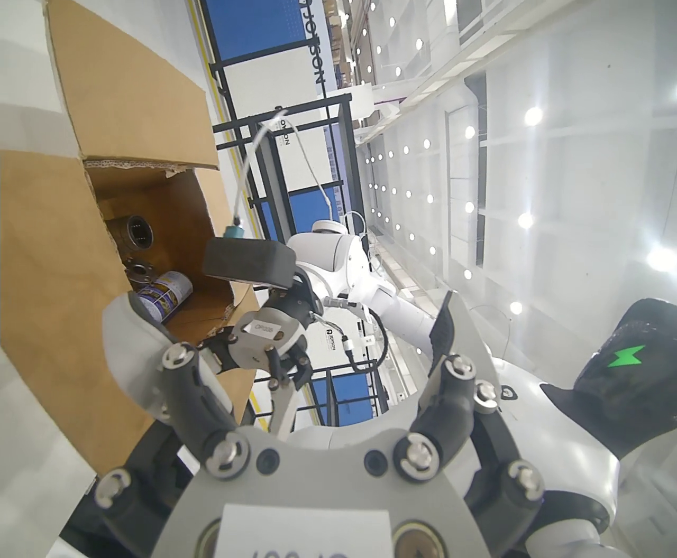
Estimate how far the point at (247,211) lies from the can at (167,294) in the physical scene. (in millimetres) 2894
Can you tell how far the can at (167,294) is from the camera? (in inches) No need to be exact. 16
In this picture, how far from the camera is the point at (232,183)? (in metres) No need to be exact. 2.77
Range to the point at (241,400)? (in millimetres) 371
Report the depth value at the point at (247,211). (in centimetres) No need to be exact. 307
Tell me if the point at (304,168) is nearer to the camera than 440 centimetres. Yes
